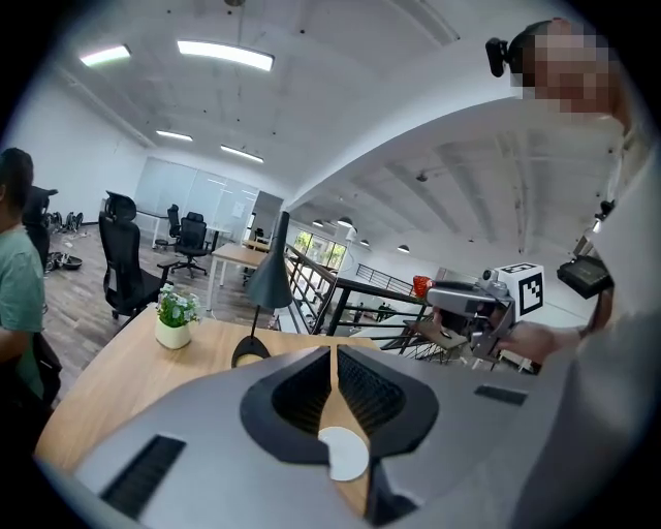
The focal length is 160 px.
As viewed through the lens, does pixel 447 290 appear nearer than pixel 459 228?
Yes

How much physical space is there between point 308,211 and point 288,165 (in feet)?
7.864

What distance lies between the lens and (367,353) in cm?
9.5

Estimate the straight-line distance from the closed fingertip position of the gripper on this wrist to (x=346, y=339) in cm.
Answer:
84.0

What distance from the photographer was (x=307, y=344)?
693 mm

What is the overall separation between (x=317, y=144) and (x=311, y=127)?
0.524 meters

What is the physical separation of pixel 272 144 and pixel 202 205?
8.992 feet

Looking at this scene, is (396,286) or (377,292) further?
(396,286)

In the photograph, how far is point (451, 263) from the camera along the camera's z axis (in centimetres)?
487.9

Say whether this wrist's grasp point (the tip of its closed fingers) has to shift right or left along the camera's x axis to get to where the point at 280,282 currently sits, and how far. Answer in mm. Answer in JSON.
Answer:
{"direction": "left", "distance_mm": 153}

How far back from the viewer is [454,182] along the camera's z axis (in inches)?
96.72

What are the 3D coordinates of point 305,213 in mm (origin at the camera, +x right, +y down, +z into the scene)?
(-1202, -2378, 6532)

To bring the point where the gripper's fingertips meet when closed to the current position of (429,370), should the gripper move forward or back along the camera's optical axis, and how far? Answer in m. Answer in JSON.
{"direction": "back", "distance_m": 0.047}

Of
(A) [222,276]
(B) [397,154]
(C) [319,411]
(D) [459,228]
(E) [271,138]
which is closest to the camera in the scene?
(C) [319,411]

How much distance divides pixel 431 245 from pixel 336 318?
5.652 m

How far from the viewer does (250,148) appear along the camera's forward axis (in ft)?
11.762

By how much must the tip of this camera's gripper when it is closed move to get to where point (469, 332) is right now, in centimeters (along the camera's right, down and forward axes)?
(20.2, 4.6, 7.4)

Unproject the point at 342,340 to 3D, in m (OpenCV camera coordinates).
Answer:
(0.055, 0.416, 0.843)

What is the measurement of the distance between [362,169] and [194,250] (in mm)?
2925

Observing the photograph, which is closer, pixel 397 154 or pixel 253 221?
pixel 397 154

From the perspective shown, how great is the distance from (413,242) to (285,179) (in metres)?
5.335

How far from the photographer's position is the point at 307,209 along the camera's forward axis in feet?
21.410

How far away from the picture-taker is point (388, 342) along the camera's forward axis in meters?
2.142

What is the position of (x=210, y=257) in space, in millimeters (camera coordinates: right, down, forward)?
(-3146, -257, 3402)

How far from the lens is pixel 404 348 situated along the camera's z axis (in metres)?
2.164

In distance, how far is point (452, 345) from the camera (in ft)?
4.350

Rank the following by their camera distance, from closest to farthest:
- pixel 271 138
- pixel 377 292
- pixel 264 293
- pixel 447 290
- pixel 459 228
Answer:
pixel 447 290 → pixel 264 293 → pixel 377 292 → pixel 271 138 → pixel 459 228
